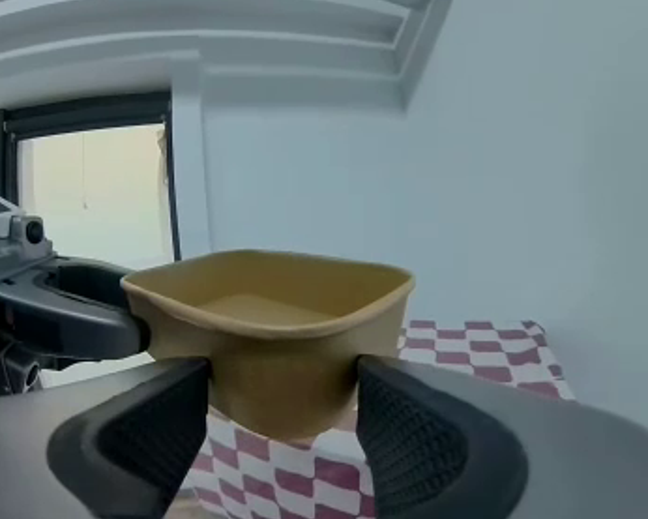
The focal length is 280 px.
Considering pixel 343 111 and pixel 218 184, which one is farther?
pixel 343 111

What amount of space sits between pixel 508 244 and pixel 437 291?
43.2 cm

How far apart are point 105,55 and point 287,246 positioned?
104.1cm

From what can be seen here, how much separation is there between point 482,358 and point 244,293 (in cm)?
71.7

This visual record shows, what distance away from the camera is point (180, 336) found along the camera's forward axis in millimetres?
104

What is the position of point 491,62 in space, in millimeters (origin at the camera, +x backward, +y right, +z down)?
(-772, 601, -646)

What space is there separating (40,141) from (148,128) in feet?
1.852

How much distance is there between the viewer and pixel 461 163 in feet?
3.362

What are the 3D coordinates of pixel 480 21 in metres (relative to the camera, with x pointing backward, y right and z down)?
(-0.743, 0.591, -0.812)

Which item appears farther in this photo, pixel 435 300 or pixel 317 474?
pixel 435 300

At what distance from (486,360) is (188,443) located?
0.771 m

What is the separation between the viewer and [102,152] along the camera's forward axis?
0.992 metres

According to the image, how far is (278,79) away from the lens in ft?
3.286

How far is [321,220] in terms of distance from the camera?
1.146 metres

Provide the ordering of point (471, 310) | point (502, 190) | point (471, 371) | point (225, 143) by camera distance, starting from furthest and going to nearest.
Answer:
point (471, 310), point (225, 143), point (502, 190), point (471, 371)

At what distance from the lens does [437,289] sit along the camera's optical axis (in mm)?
1282

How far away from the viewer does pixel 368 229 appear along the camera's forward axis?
1.233 meters

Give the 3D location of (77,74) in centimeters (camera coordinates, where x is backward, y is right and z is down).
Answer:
(-69.6, -94.0, -69.1)

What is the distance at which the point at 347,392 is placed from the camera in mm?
108

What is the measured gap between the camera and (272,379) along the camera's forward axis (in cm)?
9.3

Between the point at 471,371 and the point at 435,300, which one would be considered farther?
the point at 435,300

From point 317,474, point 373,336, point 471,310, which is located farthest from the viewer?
point 471,310

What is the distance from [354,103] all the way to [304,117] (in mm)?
259
